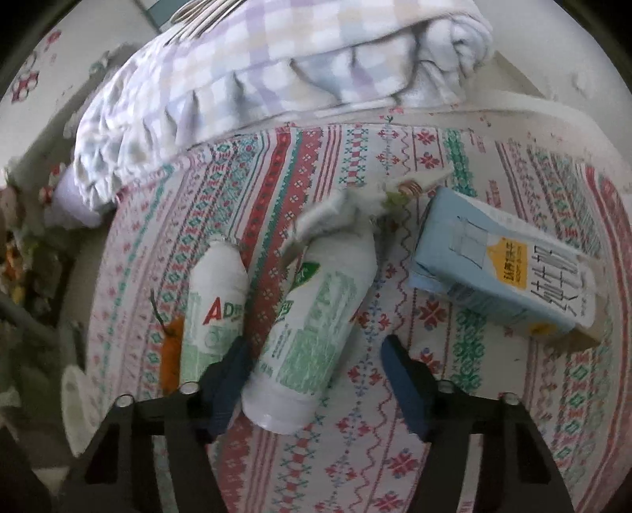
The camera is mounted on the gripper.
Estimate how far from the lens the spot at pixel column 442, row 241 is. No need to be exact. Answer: The spot at pixel column 442, row 241 sits about 4 in away.
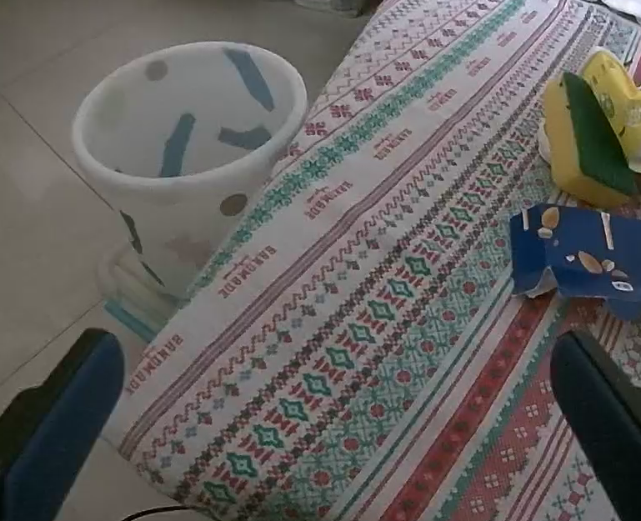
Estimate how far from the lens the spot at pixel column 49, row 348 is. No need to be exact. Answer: The spot at pixel column 49, row 348 sits about 23 in away.
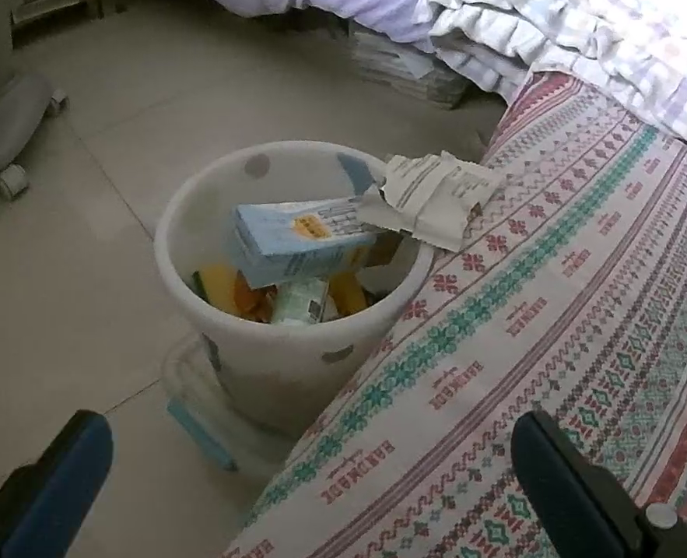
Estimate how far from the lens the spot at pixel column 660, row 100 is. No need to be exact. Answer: The spot at pixel column 660, row 100 sits about 16 in away.
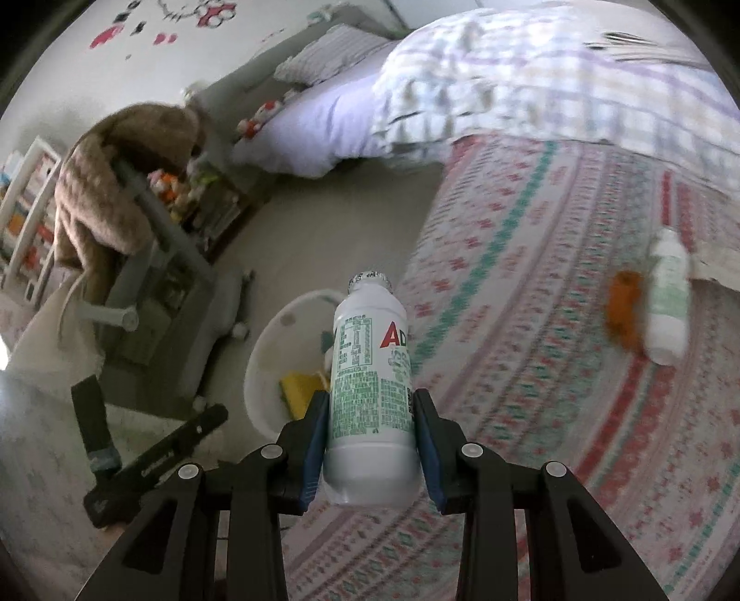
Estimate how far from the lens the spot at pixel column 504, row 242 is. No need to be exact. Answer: The spot at pixel column 504, row 242 sits about 10 in away.
